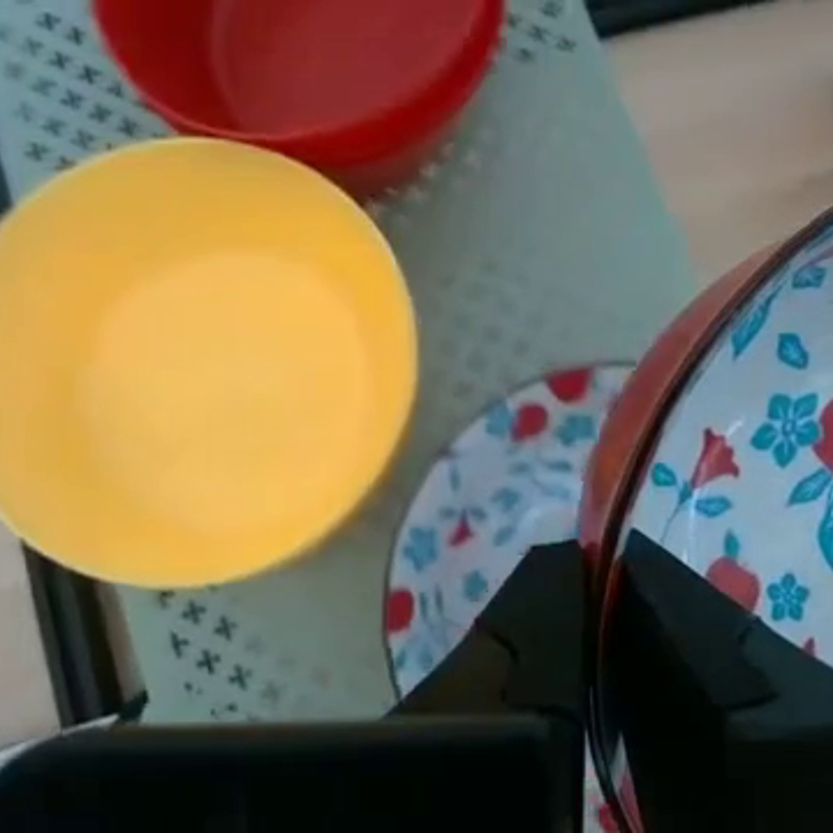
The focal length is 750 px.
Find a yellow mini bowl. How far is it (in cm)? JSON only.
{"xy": [179, 357], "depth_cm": 21.3}
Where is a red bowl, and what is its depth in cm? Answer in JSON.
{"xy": [334, 82], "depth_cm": 26.1}
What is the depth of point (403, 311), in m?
0.20
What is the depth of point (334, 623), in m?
0.26
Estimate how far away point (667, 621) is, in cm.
7.5
